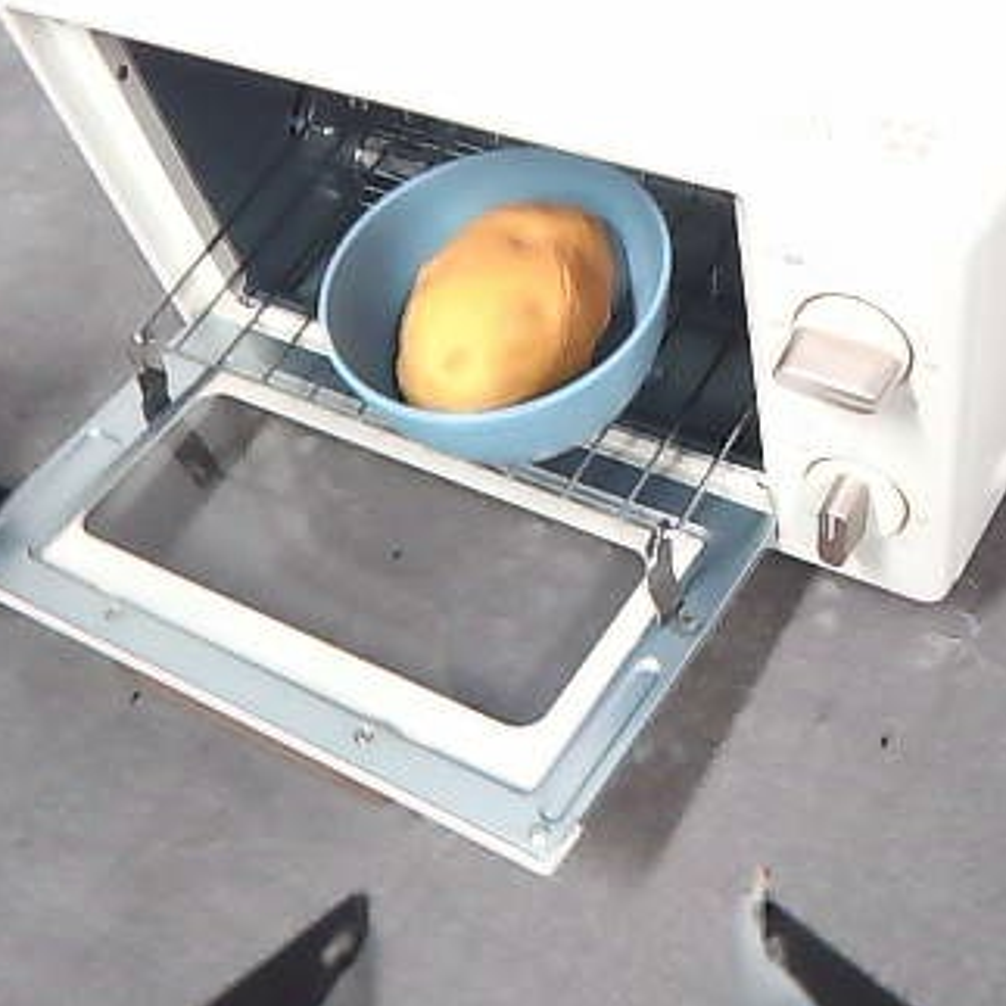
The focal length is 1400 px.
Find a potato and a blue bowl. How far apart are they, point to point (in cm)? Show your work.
Potato: at (509, 306), depth ~ 43.9 cm
Blue bowl: at (369, 275), depth ~ 47.5 cm
Gap in the image plane ~ 5.2 cm
Depth gap = 47.5 - 43.9 = 3.6 cm
Total distance = sqrt(gap in the image plane**2 + depth gap**2) = sqrt(5.2**2 + 3.6**2) = 6.3 cm
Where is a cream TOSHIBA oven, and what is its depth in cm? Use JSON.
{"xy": [889, 119], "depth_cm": 37.3}
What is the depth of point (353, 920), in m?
0.122
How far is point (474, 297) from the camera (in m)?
0.441
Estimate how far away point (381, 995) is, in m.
0.496
